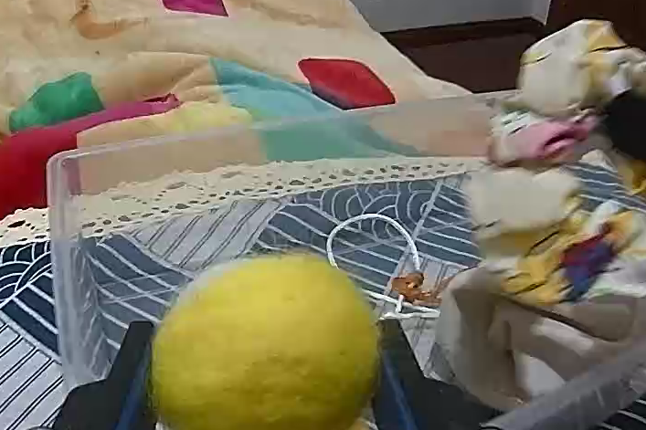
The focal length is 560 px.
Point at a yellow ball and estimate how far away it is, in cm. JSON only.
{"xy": [264, 356], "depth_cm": 9.6}
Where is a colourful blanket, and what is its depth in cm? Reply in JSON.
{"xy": [15, 68], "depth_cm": 56.7}
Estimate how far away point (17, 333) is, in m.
0.228
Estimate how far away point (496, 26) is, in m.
2.136
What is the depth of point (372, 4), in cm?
182.6
